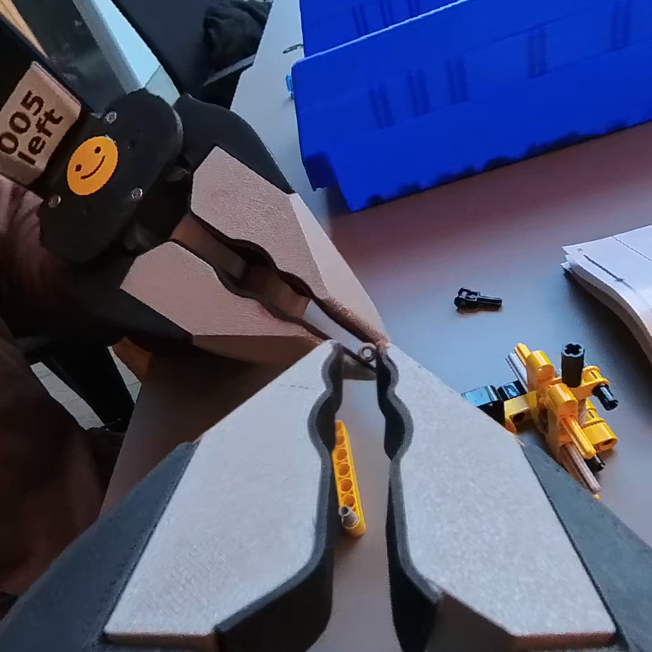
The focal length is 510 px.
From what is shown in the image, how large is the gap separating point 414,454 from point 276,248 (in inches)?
4.08

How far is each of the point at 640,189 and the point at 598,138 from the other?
2.80 inches

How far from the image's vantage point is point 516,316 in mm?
253

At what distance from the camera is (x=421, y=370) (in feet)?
0.385

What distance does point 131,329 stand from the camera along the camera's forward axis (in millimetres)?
193

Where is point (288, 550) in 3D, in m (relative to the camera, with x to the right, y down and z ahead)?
(-0.005, 0.033, 0.071)

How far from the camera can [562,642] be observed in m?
0.057

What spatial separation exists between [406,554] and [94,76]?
500.7 centimetres

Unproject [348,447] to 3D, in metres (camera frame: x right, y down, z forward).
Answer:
(0.010, 0.054, 0.219)

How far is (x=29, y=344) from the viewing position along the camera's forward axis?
1.516ft

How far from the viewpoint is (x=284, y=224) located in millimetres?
179

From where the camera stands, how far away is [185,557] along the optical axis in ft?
0.234

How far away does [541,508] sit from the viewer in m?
0.077

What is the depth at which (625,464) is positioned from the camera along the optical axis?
6.97 inches

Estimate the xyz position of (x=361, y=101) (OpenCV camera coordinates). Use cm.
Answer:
(2.3, -12.9, 32.5)
